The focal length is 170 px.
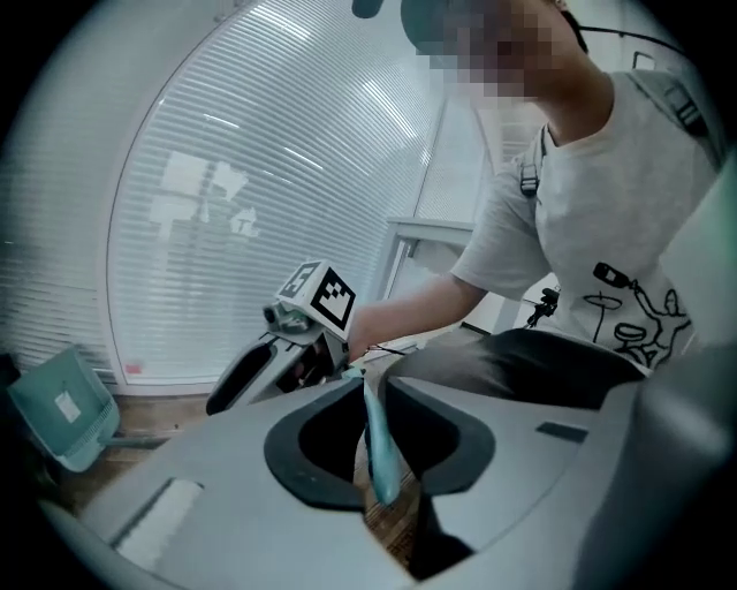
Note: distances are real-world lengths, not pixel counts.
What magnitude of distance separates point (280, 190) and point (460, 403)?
609mm

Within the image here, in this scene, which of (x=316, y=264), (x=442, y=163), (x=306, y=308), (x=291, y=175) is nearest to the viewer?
(x=306, y=308)

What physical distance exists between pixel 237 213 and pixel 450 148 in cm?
123.4

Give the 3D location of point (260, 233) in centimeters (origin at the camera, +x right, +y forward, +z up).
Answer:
(-33.1, 44.9, 18.4)

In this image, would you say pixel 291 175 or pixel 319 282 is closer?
pixel 319 282

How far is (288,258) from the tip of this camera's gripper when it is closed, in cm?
54.6

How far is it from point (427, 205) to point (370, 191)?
0.452 meters

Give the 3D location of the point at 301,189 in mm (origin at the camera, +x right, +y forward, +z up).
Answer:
(-226, 481, 337)

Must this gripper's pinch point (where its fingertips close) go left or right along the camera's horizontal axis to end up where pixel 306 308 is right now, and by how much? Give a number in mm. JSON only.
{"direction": "left", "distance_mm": 67}

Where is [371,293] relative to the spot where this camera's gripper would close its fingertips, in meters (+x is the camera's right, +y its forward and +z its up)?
(-0.012, 0.706, 0.062)

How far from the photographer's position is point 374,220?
2.434 ft

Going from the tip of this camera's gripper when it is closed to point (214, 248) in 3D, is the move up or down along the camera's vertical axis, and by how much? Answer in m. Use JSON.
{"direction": "up", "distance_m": 0.182}

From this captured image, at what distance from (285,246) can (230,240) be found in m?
0.166

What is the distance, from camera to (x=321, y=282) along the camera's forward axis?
0.169 metres

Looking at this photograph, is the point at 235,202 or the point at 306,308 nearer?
the point at 306,308

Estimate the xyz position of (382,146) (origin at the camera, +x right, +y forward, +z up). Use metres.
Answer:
(0.046, 0.616, 0.641)

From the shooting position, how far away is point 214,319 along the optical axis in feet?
1.388

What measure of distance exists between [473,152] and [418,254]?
793 millimetres

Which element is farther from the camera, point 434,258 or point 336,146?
point 434,258

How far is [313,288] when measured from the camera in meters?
0.160

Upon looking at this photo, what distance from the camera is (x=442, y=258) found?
0.831 metres

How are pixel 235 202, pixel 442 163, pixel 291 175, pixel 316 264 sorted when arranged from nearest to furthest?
1. pixel 316 264
2. pixel 235 202
3. pixel 291 175
4. pixel 442 163

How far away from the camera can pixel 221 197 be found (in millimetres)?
337

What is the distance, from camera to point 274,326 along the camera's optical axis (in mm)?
177

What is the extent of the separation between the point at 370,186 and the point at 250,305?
2.123 feet

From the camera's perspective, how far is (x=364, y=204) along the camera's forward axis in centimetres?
67.2

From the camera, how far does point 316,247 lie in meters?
0.597
